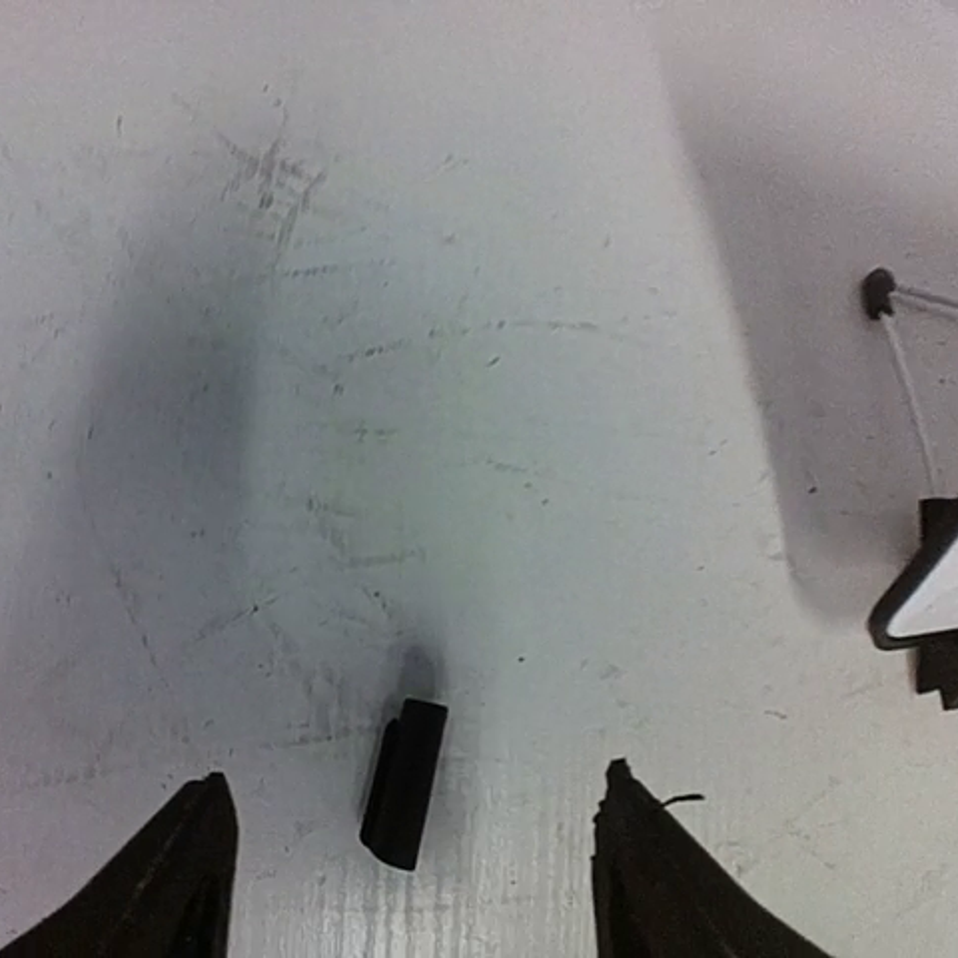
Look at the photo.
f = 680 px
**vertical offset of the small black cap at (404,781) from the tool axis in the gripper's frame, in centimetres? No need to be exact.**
4 down

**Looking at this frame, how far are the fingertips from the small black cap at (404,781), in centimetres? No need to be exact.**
6

